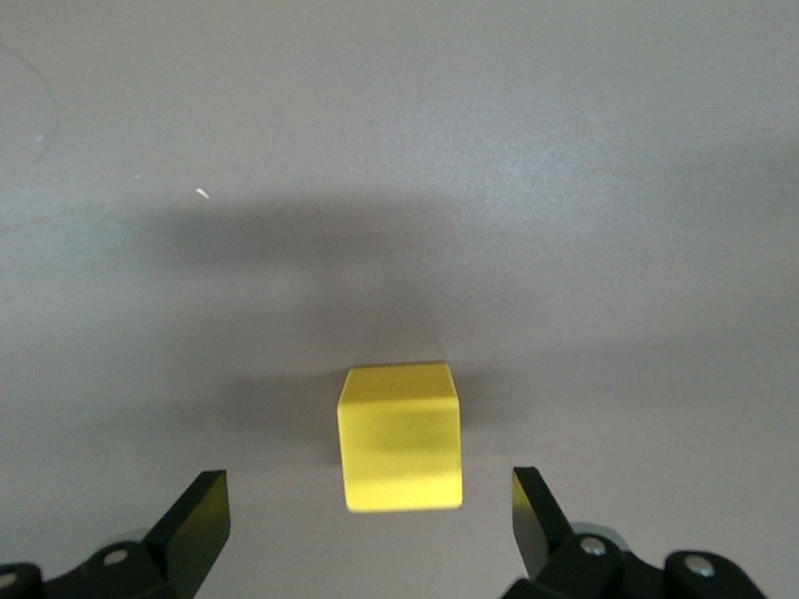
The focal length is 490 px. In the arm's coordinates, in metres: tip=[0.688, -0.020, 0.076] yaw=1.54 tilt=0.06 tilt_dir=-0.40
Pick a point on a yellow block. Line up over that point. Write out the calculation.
Yellow block: at (400, 437)
Spot straight below the gripper: (377, 432)
Gap right in the picture ≈ 0.009 m
Gap up in the picture ≈ -0.002 m
Picture right, in the arm's axes = (cos(yaw), sin(yaw)) = (cos(1.54), sin(1.54)) = (0.031, 1.000)
Picture up, in the arm's axes = (-sin(yaw), cos(yaw)) = (-1.000, 0.031)
Move = gap right × picture right + gap up × picture up = 0.009 × (0.031, 1.000) + (-0.002) × (-1.000, 0.031) = (0.002, 0.009) m
Goal = tip + move = (0.688, -0.020) + (0.002, 0.009) = (0.690, -0.011) m
Length of the move = √(0.002² + 0.009²) = 0.009 m
Already lined up (within 0.02 m)? 0.009 < 0.02, so yes
